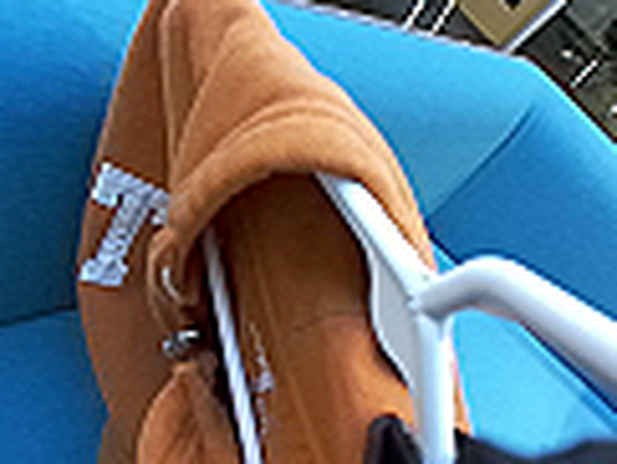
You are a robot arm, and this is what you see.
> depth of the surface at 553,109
Approx. 76.8 cm
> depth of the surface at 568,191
Approx. 79.8 cm
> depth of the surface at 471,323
Approx. 81.9 cm
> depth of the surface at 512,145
Approx. 81.1 cm
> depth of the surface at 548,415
Approx. 78.7 cm
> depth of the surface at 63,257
Approx. 42.5 cm
